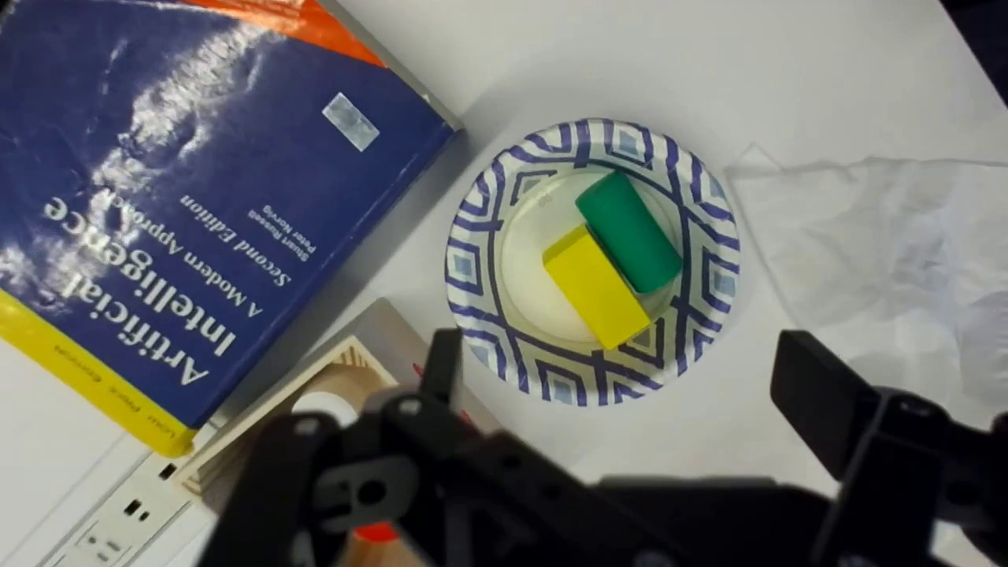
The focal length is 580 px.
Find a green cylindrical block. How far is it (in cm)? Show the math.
Location: (635, 242)
Endpoints: (595, 183), (664, 285)
Size in pixels = sqrt((664 - 595)**2 + (285 - 183)**2) = 123 px
True size ~ 6.5 cm
Distance from the camera = focal length * true size / size in pixels = 580 * 6.5 / 123 = 30.7 cm
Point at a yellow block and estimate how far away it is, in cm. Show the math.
Location: (579, 266)
Endpoints: (572, 304), (617, 273)
Size in pixels = sqrt((617 - 572)**2 + (304 - 273)**2) = 55 px
True size ~ 2.9 cm
Distance from the camera = focal length * true size / size in pixels = 580 * 2.9 / 55 = 30.6 cm
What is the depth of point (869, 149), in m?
0.309
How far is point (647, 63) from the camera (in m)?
0.302
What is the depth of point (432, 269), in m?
0.336
